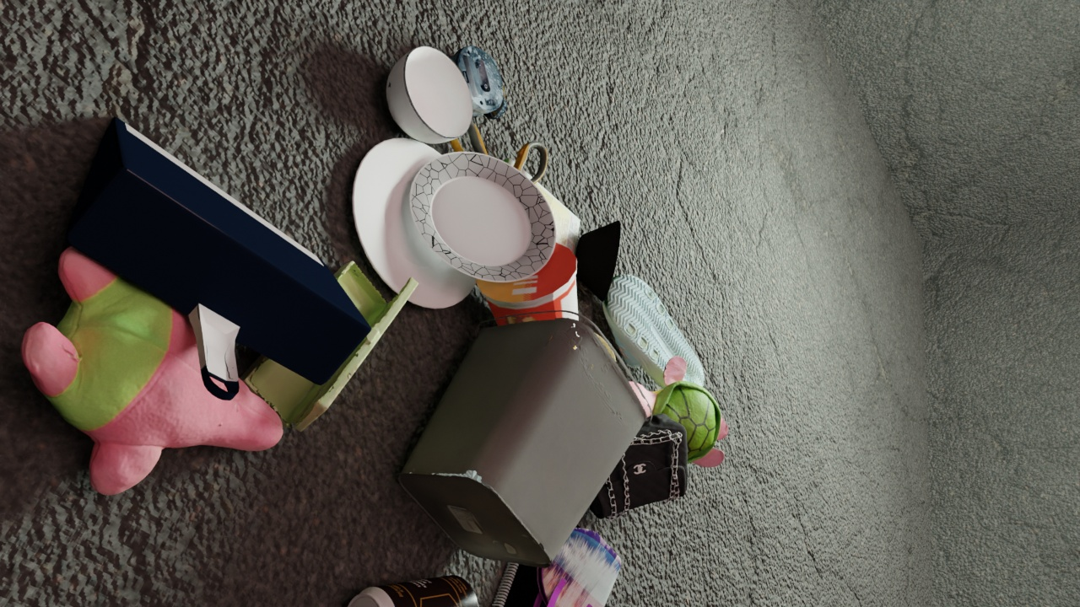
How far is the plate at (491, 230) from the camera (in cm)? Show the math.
Endpoints: (411, 218), (554, 218)
True span ≈ 17.4 cm
Span in pixels = 554 - 411 = 143 px
Focal length ≈ 770 px
Depth = focal length × true span / span in pixels = 770 × 17.4 / 143 = 93.7 cm
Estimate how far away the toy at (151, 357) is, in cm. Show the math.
Endpoints: (62, 251), (260, 451)
True span ≈ 22.5 cm
Span in pixels = √((260 - 62)² + (451 - 251)²) = 281 px
Depth = focal length × true span / span in pixels = 770 × 22.5 / 281 = 61.7 cm
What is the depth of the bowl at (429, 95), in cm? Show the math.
Endpoints: (429, 46), (429, 144)
True span ≈ 11.8 cm
Span in pixels = 144 - 46 = 98 px
Depth = focal length × true span / span in pixels = 770 × 11.8 / 98 = 92.7 cm
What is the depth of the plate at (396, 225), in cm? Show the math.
Endpoints: (389, 139), (434, 309)
True span ≈ 21.0 cm
Span in pixels = √((434 - 389)² + (309 - 139)²) = 176 px
Depth = focal length × true span / span in pixels = 770 × 21.0 / 176 = 91.9 cm
